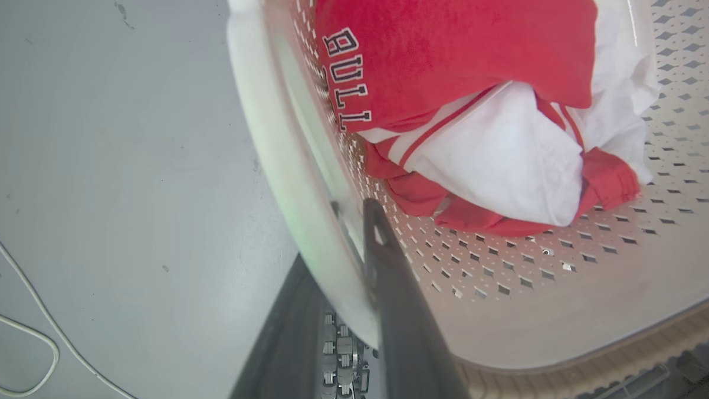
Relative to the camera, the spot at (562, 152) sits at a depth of 16.4 cm.
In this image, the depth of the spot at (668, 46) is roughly 21.6 cm.
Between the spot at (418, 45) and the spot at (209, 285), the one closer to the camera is the spot at (418, 45).
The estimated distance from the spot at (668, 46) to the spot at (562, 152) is 17.9 cm.
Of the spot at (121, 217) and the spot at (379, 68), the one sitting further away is the spot at (121, 217).
